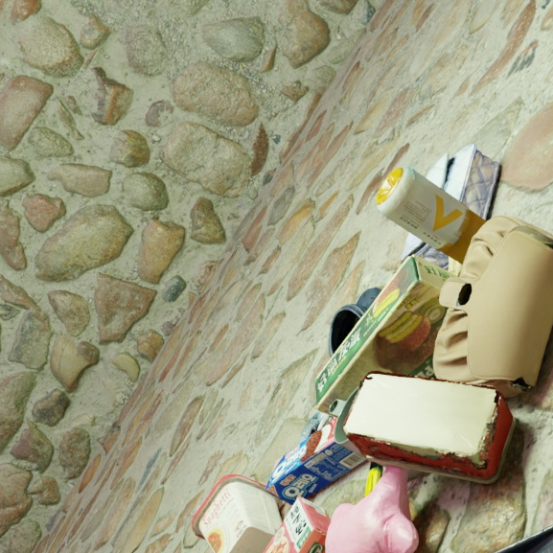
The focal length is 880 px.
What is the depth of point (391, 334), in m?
1.081
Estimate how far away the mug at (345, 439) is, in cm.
107.5
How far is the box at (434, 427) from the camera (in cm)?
92.7
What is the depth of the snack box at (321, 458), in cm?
125.2
